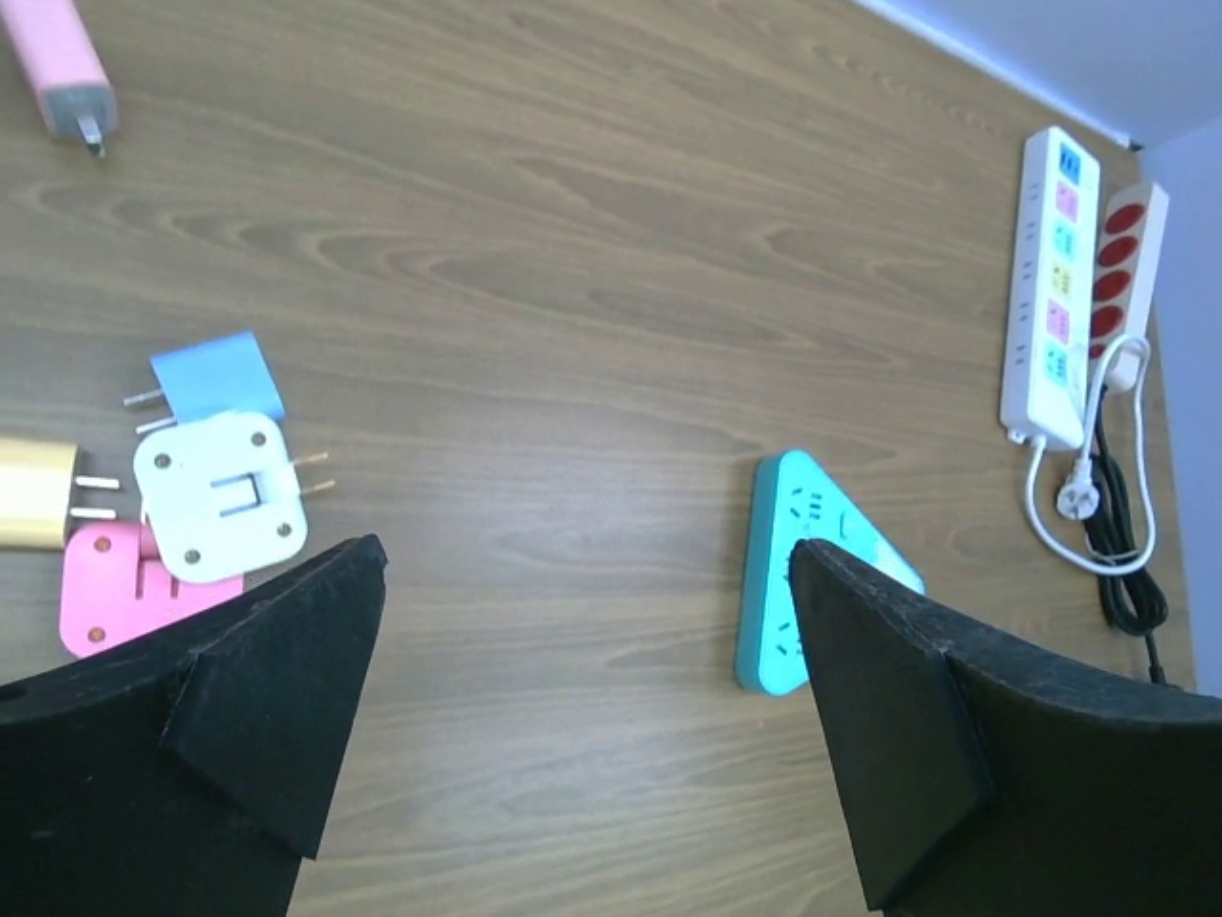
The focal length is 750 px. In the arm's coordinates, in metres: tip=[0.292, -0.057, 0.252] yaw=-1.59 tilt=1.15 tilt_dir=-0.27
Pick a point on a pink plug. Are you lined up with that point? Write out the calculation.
Pink plug: at (62, 65)
Where the gripper would land if it went straight down: (358, 588)
Offset right in the image ≈ -0.133 m
Offset up in the image ≈ 0.198 m
Image right, in the arm's axes = (cos(yaw), sin(yaw)) = (cos(-1.59), sin(-1.59)) = (-0.019, -1.000)
Image up, in the arm's axes = (-sin(yaw), cos(yaw)) = (1.000, -0.019)
Move = offset right × image right + offset up × image up = -0.133 × (-0.019, -1.000) + 0.198 × (1.000, -0.019) = (0.201, 0.129) m
New position = tip + move = (0.292, -0.057) + (0.201, 0.129) = (0.493, 0.072) m
Length of the move = √(0.201² + 0.129²) = 0.239 m
Lined up (within 0.02 m)? 0.239 ≥ 0.02, so no
